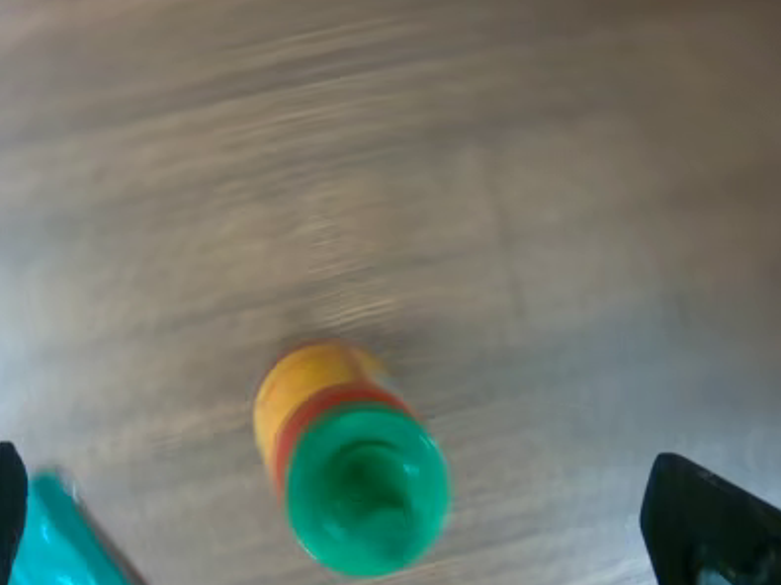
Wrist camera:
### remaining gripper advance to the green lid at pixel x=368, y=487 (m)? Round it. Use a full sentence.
Ignoring sideways offset, the green lid at pixel x=368, y=487 is ahead of the fingertips along the gripper's axis by 0.05 meters.

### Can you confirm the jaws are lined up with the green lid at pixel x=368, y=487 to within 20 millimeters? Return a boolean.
false

